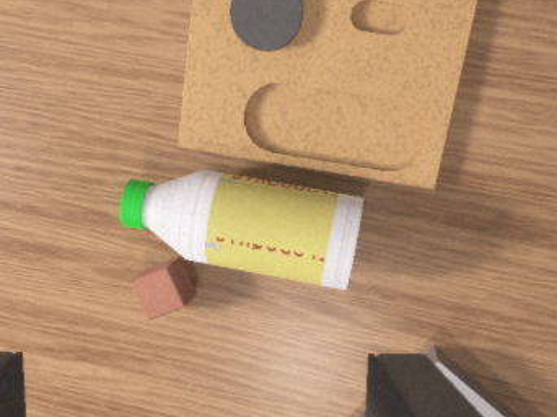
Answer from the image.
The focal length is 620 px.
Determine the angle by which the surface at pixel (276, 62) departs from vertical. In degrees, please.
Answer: 90 deg.
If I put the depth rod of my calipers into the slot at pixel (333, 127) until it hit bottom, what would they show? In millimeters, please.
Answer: 6 mm.
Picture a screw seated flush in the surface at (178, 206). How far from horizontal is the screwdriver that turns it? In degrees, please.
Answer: 56 deg.
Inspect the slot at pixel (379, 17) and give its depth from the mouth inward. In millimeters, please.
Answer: 5 mm.
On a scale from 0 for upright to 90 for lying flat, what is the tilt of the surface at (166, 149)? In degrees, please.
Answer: 90 deg.
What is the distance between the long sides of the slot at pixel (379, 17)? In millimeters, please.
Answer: 16 mm.
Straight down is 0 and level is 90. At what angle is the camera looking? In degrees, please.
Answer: 13 deg.
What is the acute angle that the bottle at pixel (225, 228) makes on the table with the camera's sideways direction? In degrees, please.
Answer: 9 deg.
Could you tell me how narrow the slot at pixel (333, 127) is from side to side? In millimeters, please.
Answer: 42 mm.
